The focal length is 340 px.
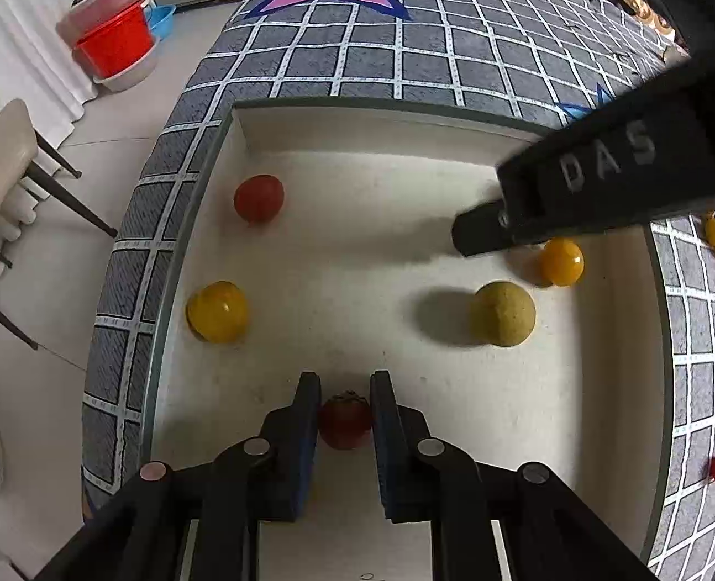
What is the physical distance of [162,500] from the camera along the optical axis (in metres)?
0.06

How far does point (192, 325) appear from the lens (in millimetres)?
127

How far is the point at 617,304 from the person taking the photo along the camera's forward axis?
14.0 centimetres

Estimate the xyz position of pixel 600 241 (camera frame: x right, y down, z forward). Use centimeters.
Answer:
(13.5, -2.7, 15.3)

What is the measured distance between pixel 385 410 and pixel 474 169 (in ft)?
0.44

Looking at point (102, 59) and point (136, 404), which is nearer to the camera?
point (136, 404)

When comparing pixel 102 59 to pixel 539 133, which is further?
pixel 102 59

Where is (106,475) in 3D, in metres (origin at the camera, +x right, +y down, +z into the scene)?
(-0.124, 0.093, 0.117)

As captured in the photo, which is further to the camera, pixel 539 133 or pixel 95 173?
pixel 95 173

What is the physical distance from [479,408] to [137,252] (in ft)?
0.60

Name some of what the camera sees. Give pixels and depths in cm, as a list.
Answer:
- dark red tomato (344, 422): 11.3 cm
- white tray (320, 137): 16.1 cm
- yellow tomato (217, 310): 12.2 cm
- olive-yellow fruit (503, 313): 11.7 cm
- orange-yellow tomato (561, 261): 13.0 cm

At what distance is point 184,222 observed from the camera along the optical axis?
0.404 ft

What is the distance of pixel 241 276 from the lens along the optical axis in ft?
0.48

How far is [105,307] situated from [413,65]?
0.809 feet

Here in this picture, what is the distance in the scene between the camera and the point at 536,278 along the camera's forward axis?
14.6 cm

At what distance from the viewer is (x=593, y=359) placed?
133 mm

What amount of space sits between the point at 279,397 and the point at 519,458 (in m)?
0.10

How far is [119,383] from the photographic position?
0.434 ft
